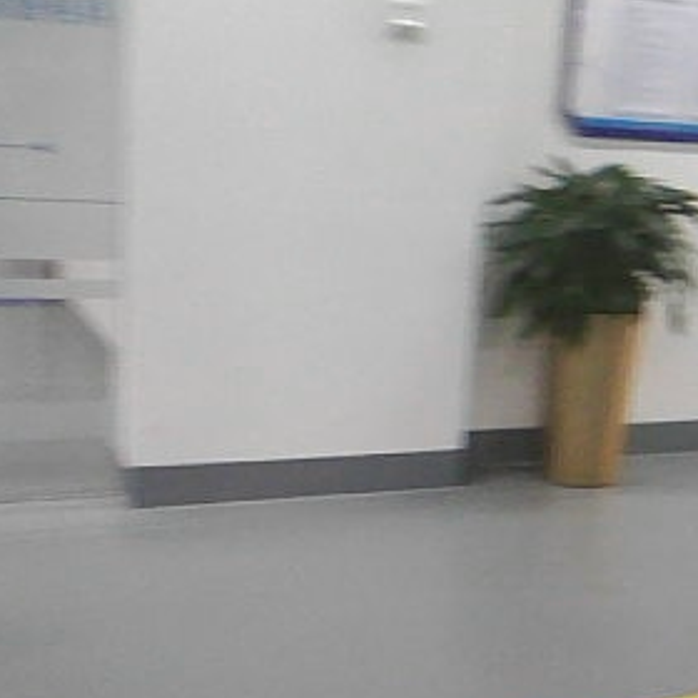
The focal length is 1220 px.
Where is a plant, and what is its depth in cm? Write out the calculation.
Pixel: (589, 243)
Edges: (490, 245), (694, 262)
Apparent span = sqrt((694 - 490)^2 + (262 - 245)^2) = 205 px
True span ≈ 61.2 cm
Distance from the camera = focal length * true span / apparent span = 1220 * 61.2 / 205 = 364.2 cm
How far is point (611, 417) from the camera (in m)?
3.640
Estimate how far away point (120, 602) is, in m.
2.633
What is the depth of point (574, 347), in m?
3.576
